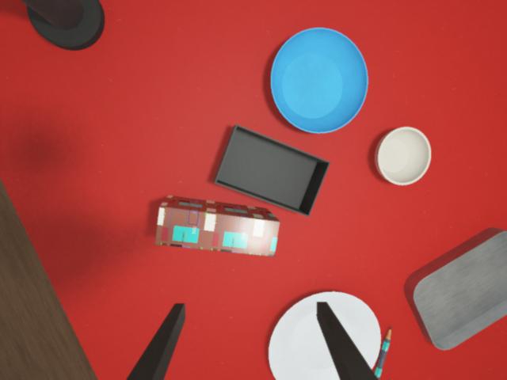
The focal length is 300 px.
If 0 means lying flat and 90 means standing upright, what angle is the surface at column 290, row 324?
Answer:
25 deg
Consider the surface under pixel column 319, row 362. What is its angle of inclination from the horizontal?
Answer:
0 deg
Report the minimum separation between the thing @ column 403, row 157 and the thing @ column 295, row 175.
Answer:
3.3 in
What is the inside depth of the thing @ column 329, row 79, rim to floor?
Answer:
1.3 in
